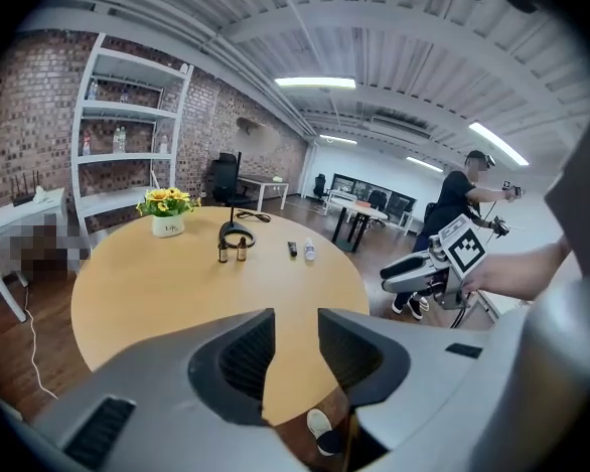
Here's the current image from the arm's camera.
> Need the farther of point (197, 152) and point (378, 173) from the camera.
Of the two, point (197, 152) and point (378, 173), the farther is point (378, 173).
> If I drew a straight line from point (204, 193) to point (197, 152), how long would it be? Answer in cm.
The estimated distance from point (197, 152) to point (204, 193) is 73 centimetres.
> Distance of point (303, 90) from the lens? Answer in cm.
The z-distance from the camera to point (303, 90) is 230 centimetres.
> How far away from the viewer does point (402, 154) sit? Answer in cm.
The camera is separated from point (402, 154) by 424 centimetres.
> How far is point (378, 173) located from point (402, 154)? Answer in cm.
In the real scene, point (378, 173) and point (402, 154) are separated by 111 centimetres, point to point.
